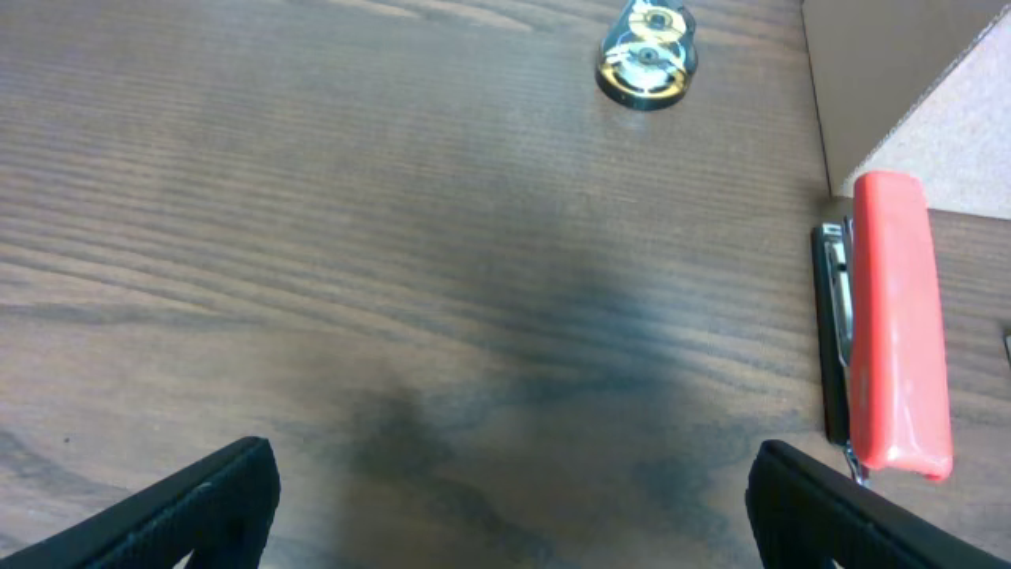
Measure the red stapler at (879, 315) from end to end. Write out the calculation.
Physical size ≈ 9.7 cm
Edges: (868, 174), (892, 467)
Size in the image = √((892 − 868)² + (467 − 174)²) = 294 px
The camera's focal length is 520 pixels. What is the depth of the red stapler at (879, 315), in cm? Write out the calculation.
Depth = focal length × physical size / size in the image = 520 × 9.7 / 294 = 17.2 cm
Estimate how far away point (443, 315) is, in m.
0.19
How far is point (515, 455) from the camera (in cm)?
17.1
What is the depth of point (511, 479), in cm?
16.7
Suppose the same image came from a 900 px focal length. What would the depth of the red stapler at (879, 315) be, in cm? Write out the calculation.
Depth = focal length × physical size / size in the image = 900 × 9.7 / 294 = 29.7 cm
